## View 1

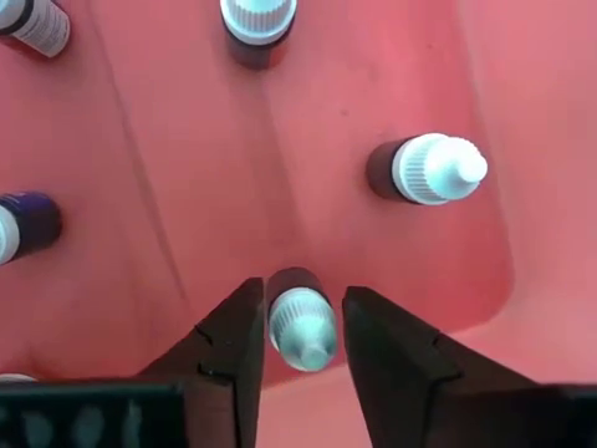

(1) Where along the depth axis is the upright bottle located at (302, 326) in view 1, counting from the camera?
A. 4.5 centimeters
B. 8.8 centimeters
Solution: B. 8.8 centimeters
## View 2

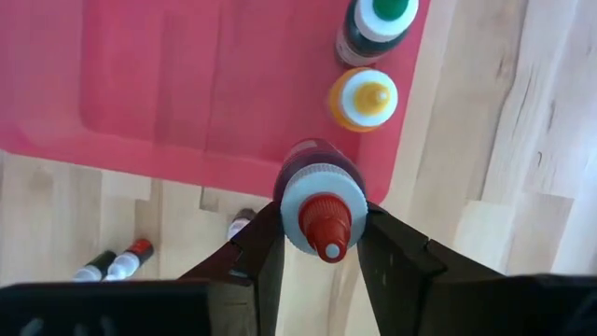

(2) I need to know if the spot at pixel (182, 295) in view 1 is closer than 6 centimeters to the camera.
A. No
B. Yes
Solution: A. No
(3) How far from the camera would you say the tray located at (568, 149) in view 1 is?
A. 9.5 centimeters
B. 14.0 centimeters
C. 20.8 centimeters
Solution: B. 14.0 centimeters
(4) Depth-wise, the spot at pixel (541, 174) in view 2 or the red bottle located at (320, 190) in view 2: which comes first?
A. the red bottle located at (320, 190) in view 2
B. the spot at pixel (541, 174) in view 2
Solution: A. the red bottle located at (320, 190) in view 2
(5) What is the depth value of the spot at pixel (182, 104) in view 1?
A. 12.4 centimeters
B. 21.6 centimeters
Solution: A. 12.4 centimeters
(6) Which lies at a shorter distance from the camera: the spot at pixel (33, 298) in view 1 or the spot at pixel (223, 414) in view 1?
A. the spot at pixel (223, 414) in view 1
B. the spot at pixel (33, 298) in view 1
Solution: A. the spot at pixel (223, 414) in view 1
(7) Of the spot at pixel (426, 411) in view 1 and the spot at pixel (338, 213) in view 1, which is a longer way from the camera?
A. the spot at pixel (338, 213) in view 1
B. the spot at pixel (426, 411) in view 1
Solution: A. the spot at pixel (338, 213) in view 1
